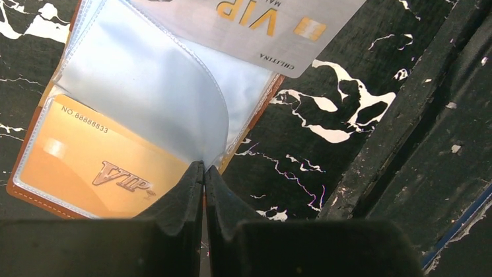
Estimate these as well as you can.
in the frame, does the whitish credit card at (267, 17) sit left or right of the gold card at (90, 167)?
right

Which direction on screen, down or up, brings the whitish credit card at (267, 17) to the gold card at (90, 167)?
down

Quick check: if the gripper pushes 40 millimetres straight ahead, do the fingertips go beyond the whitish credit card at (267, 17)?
Yes

